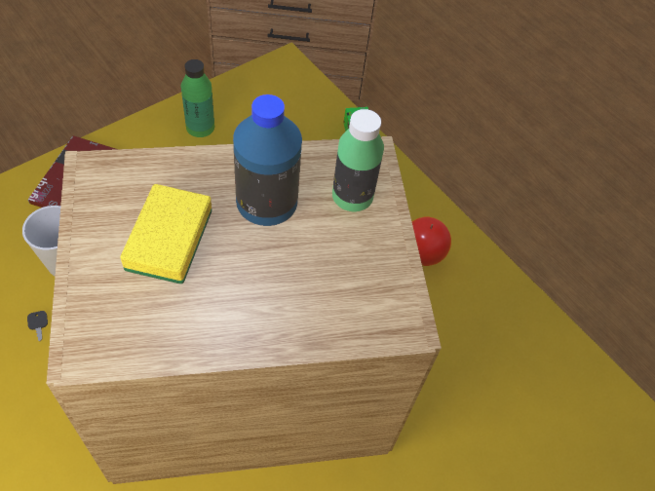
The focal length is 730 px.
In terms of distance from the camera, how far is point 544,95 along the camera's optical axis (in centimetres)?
267.7

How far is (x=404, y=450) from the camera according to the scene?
0.992 meters

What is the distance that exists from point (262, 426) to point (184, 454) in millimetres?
117

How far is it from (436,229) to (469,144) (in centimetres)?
147.9

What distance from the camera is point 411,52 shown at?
2.751 metres

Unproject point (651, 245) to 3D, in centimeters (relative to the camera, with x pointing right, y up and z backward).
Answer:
(104.1, 0.2, -234.1)

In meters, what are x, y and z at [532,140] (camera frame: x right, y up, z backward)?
(0.717, 0.366, -2.550)

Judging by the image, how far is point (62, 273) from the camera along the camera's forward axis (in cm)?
73.2

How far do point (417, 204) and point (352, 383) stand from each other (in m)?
0.528

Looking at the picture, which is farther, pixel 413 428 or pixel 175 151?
pixel 413 428

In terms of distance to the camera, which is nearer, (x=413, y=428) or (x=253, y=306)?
(x=253, y=306)

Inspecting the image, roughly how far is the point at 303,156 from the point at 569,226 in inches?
67.73

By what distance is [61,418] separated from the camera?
3.217 ft

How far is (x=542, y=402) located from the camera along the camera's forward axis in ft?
3.428

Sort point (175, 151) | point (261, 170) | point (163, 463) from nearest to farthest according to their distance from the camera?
point (261, 170) → point (175, 151) → point (163, 463)

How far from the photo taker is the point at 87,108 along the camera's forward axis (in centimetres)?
247.3

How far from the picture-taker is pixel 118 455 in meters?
0.849
